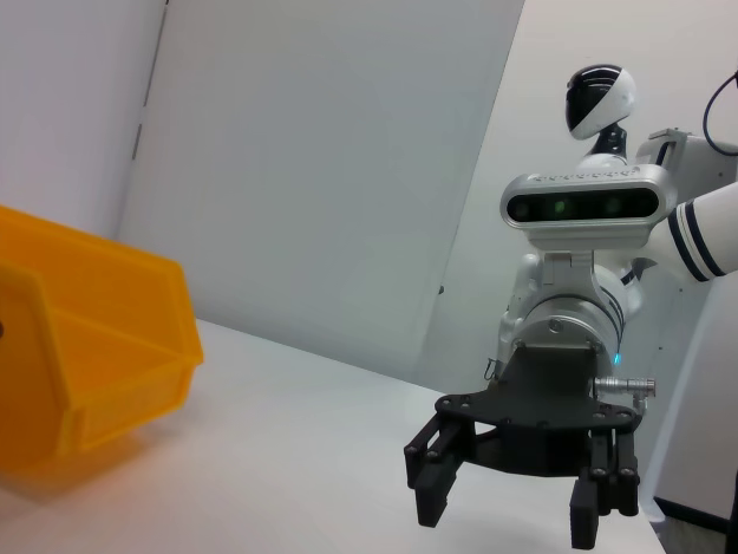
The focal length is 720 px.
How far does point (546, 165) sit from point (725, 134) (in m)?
0.61

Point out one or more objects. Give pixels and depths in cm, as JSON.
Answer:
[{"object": "trash can", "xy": [84, 349], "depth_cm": 50.8}]

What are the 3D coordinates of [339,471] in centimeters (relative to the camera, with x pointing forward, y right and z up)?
(52.8, -2.2, -14.3)

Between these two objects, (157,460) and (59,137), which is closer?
(157,460)

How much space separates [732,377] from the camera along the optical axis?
276.5cm

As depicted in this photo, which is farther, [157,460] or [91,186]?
[91,186]

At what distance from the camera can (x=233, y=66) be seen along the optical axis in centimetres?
84.4

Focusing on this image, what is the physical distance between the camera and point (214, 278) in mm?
866

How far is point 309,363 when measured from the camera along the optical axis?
78.3 centimetres

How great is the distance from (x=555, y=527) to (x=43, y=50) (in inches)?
22.68

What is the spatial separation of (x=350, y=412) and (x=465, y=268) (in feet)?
6.87

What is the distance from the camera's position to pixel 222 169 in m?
0.85

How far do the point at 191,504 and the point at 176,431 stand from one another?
0.10 metres

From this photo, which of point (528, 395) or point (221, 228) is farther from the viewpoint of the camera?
point (221, 228)

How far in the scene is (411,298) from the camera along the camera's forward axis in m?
0.84

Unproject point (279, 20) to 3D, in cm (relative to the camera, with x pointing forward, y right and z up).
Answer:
(83.1, -10.3, 29.5)

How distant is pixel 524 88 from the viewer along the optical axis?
2609 millimetres

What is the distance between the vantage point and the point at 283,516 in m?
0.44
